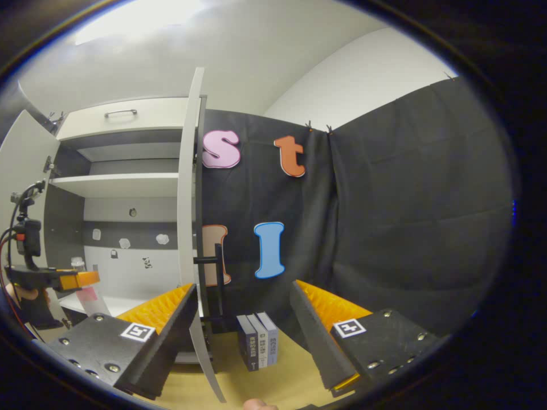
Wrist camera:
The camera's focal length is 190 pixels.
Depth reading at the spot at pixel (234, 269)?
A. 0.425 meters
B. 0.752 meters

B

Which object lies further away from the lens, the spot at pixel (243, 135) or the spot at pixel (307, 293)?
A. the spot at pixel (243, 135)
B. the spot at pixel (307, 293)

A

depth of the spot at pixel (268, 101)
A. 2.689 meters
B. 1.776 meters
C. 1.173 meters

B

